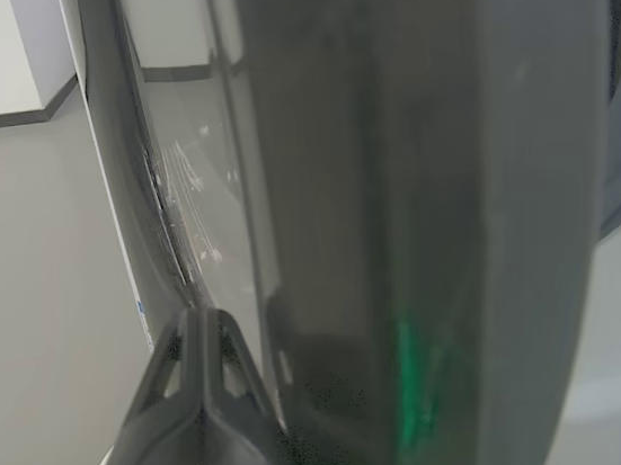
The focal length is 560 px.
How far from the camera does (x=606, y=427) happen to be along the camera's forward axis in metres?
0.304

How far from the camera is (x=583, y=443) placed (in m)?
0.315

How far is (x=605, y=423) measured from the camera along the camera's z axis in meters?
0.304

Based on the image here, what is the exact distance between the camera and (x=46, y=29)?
158.2 centimetres
